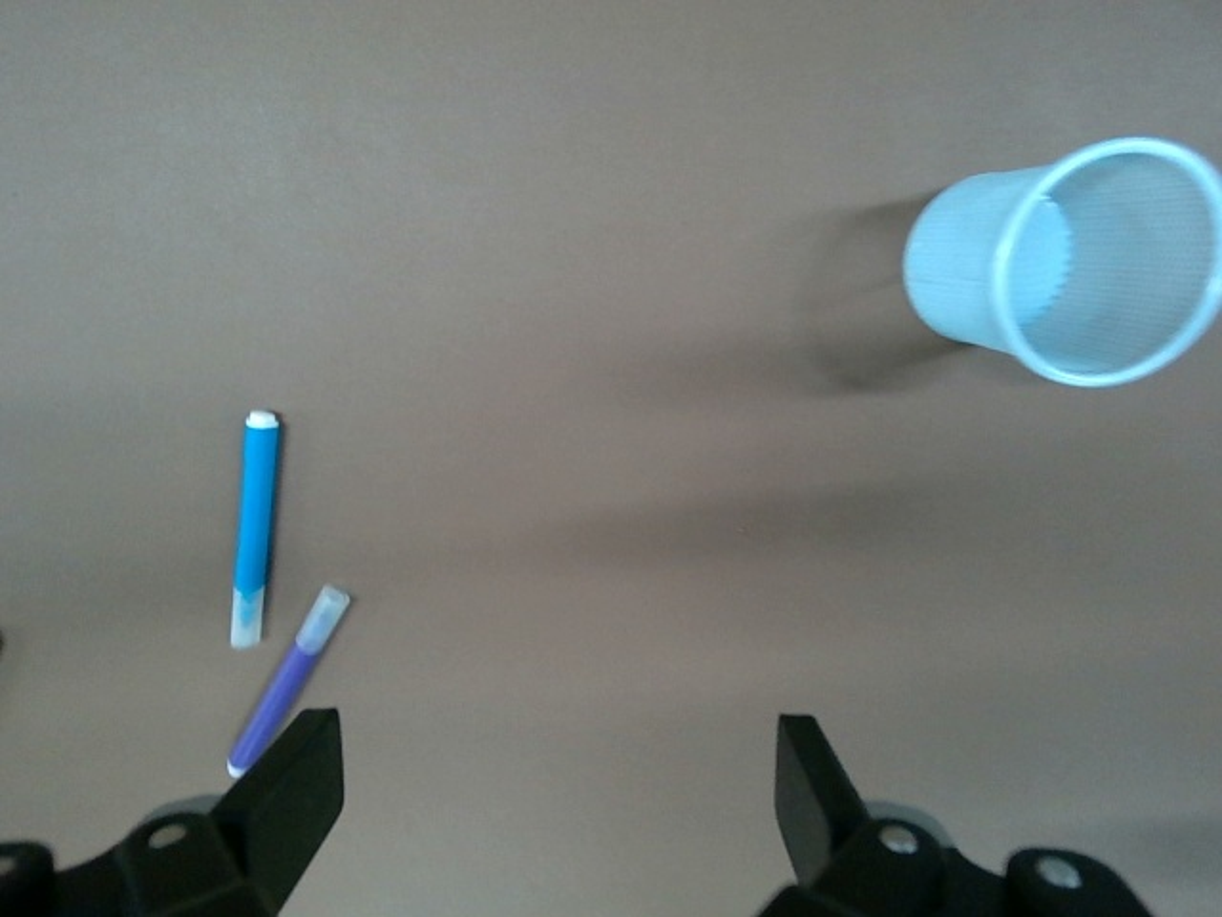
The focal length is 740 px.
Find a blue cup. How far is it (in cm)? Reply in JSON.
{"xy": [1075, 266], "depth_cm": 35.9}
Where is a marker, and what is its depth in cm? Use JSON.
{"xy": [294, 669], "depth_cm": 41.2}
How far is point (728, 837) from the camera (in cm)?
46.2
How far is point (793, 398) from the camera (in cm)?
38.5
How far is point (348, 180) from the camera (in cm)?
35.1
